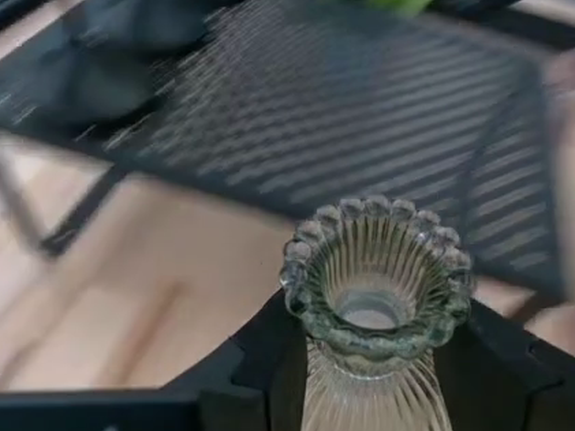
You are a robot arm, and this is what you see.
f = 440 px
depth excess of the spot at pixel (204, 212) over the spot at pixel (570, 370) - 31 cm.
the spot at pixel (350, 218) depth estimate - 10 cm.
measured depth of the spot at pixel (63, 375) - 29 cm.
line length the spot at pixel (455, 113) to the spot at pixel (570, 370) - 23 cm.
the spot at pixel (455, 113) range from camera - 26 cm.
